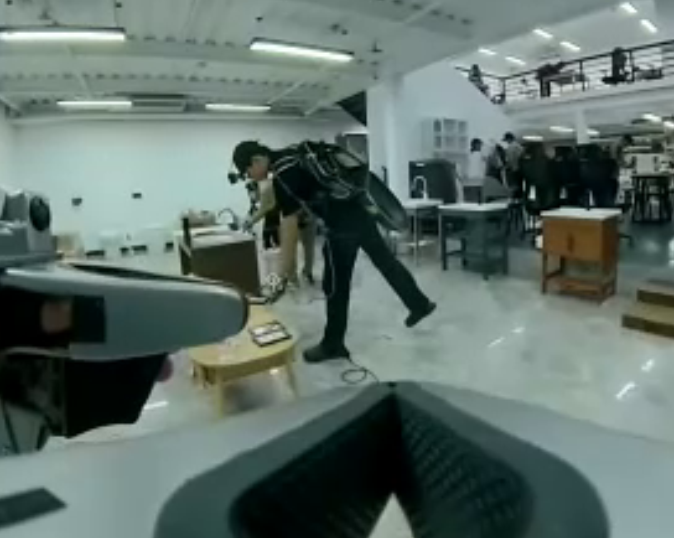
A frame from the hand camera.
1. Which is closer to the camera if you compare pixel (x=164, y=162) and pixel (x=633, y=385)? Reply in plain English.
Should be pixel (x=633, y=385).
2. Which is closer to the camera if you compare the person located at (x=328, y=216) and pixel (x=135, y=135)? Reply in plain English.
Should be the person located at (x=328, y=216).
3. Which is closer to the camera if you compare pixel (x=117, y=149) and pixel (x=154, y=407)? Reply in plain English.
Should be pixel (x=154, y=407).
